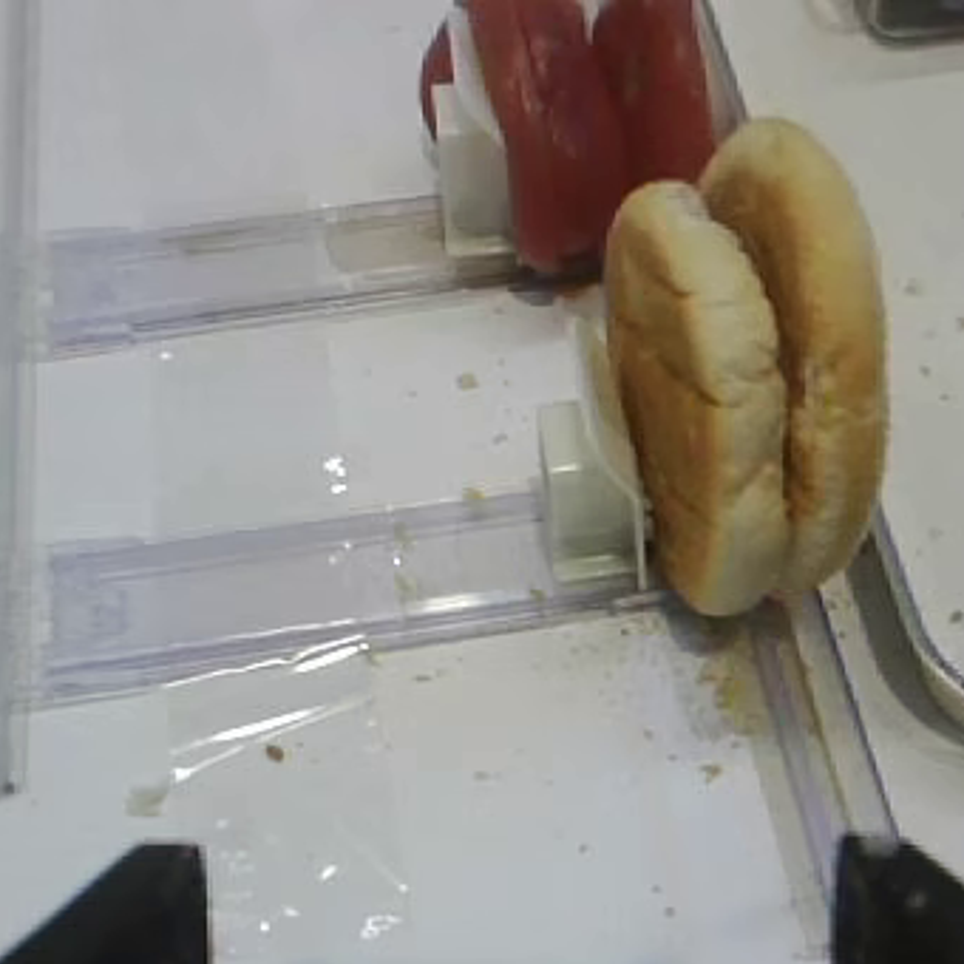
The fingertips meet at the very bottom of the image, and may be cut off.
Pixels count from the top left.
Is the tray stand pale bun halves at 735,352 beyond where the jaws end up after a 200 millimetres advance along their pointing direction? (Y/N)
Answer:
N.
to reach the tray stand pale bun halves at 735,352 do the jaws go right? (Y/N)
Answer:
Y.
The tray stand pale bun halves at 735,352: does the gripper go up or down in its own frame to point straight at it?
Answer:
Up.
